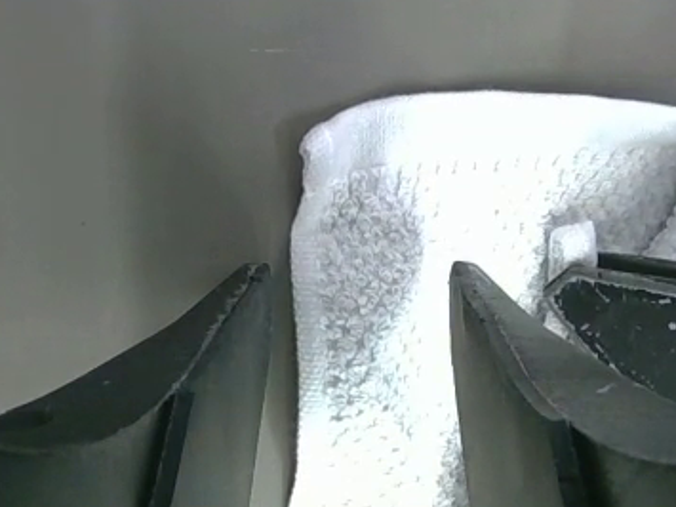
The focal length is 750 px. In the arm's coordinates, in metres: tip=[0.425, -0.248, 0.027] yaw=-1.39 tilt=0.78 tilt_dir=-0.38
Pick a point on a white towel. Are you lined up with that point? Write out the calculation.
White towel: at (419, 183)
Spot straight below the gripper: (340, 271)
Error right in the picture ≈ 0.018 m
Error up in the picture ≈ 0.017 m
Picture right, in the arm's axes = (cos(yaw), sin(yaw)) = (cos(-1.39), sin(-1.39)) = (0.180, -0.984)
Picture up, in the arm's axes = (-sin(yaw), cos(yaw)) = (0.984, 0.180)
Move = error right · picture right + error up · picture up = 0.018 · (0.180, -0.984) + 0.017 · (0.984, 0.180) = (0.020, -0.015) m
Target = tip + move = (0.425, -0.248) + (0.020, -0.015) = (0.445, -0.263) m
Length of the move = √(0.020² + (-0.015)²) = 0.025 m
Lined up (within 0.02 m)? 0.025 ≥ 0.02, so no
